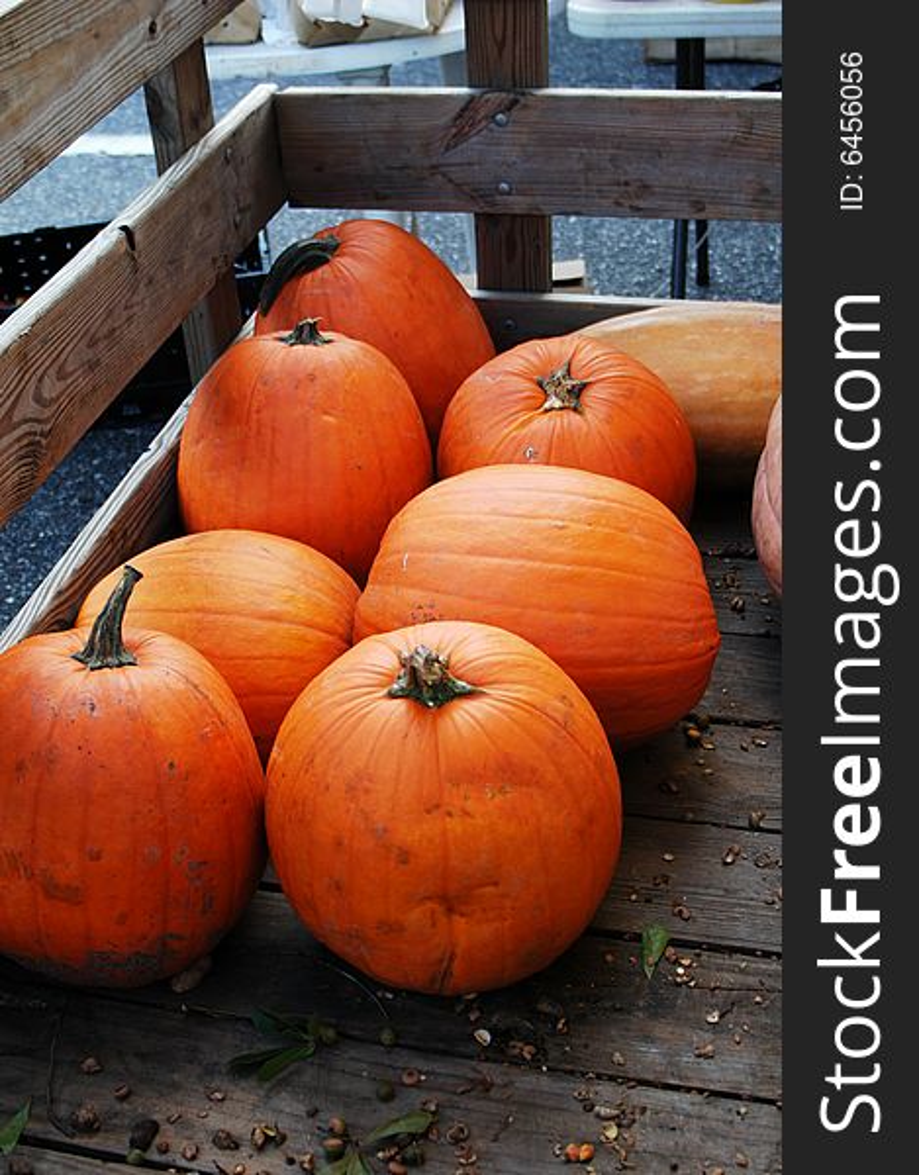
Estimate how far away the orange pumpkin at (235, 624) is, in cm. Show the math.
Edges: (129, 560), (285, 716)
Physical span: about 27.4 cm
Apparent span = sqrt((285 - 129)^2 + (716 - 560)^2) = 221 px
Focal length: about 1440 px
Distance from the camera = focal length * physical span / apparent span = 1440 * 27.4 / 221 = 178.5 cm
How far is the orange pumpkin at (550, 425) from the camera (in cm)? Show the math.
Edges: (444, 412), (695, 455)
Physical span: about 37.0 cm
Apparent span = sqrt((695 - 444)^2 + (455 - 412)^2) = 255 px
Distance from the camera = focal length * physical span / apparent span = 1440 * 37.0 / 255 = 208.9 cm
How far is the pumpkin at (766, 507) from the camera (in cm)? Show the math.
Edges: (777, 398), (777, 593)
Physical span: about 27.8 cm
Apparent span = 593 - 398 = 195 px
Distance from the camera = focal length * physical span / apparent span = 1440 * 27.8 / 195 = 205.3 cm
